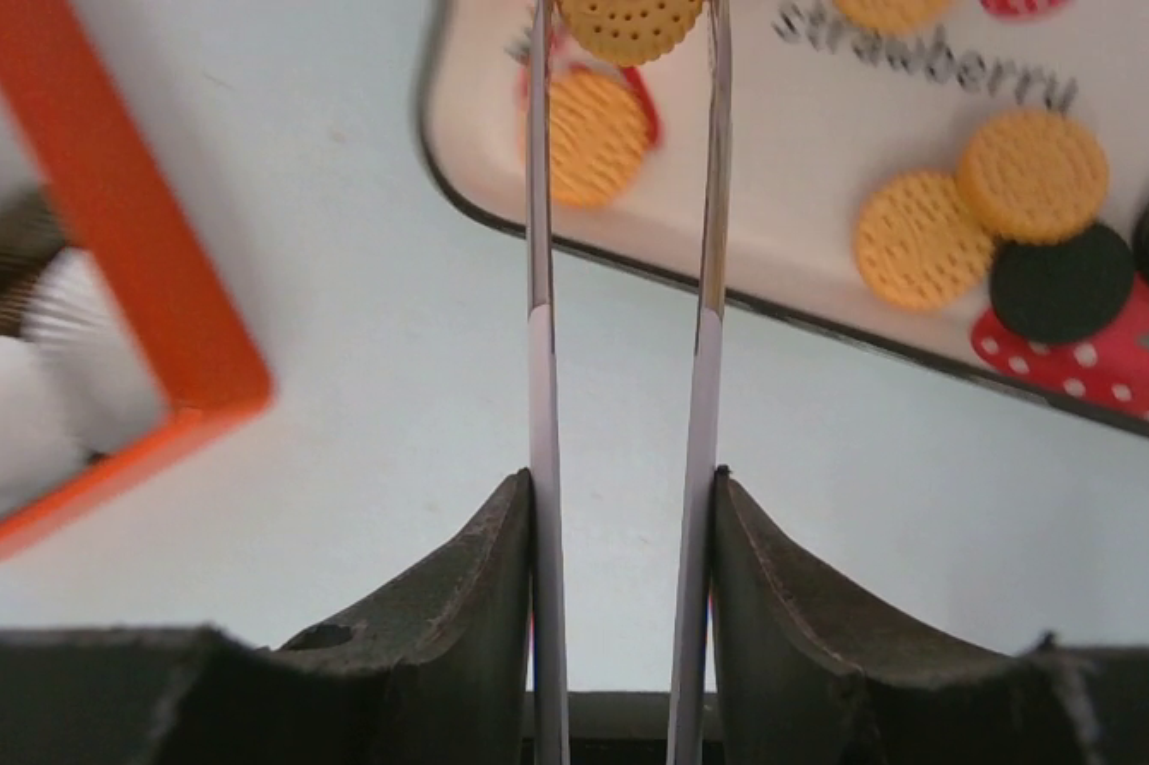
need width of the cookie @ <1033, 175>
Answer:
4.6 cm
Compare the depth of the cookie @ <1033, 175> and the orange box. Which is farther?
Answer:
the orange box
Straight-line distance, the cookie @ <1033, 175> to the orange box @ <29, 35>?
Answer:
37.7 cm
